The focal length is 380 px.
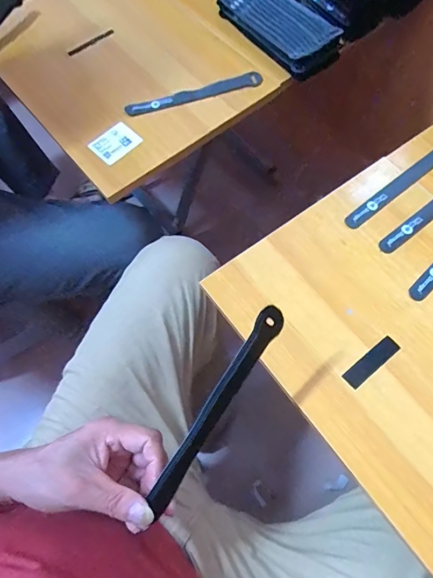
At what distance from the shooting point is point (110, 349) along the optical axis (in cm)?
47.3

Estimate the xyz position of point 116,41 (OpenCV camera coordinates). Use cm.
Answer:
(-17.2, -42.8, 71.2)

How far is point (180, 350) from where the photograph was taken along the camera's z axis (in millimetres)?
485

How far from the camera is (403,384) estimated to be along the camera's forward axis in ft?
1.247

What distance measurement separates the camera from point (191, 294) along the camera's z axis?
1.629 ft

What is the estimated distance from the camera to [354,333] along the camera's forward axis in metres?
0.407

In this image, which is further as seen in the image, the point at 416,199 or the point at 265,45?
the point at 265,45

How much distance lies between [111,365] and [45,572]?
22.1cm

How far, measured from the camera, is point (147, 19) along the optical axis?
2.447ft

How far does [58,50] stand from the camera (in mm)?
682

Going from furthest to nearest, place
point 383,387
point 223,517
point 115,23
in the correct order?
1. point 115,23
2. point 223,517
3. point 383,387

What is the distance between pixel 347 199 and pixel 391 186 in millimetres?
60

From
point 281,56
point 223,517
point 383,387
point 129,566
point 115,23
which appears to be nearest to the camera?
point 129,566

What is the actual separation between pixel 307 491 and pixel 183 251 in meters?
0.581

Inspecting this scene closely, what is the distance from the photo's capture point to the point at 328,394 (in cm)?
38.1

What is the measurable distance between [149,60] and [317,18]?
1.154 ft

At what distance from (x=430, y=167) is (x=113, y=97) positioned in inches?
25.68

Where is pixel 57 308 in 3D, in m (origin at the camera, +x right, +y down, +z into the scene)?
(-0.340, 0.044, 0.856)

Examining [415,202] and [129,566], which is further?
[415,202]

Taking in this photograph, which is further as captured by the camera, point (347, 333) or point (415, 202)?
point (415, 202)

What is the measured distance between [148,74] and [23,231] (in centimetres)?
43.6

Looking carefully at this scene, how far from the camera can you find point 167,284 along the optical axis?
489 mm

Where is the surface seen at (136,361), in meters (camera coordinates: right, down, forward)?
(-0.095, 0.087, 0.463)
